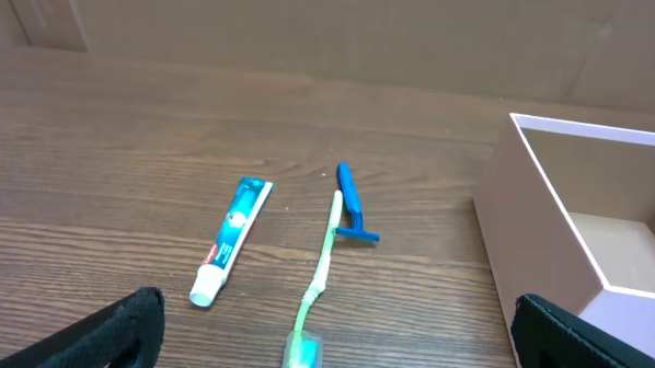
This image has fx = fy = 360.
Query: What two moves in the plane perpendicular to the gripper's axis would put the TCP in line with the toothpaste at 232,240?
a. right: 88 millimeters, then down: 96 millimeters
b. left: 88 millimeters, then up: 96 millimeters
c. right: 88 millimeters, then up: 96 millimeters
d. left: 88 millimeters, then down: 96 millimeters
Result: d
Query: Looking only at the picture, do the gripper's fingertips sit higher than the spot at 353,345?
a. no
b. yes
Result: b
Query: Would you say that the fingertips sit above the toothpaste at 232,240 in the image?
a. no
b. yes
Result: a
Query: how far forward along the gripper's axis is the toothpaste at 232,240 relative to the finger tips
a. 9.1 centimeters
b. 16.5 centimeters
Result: b
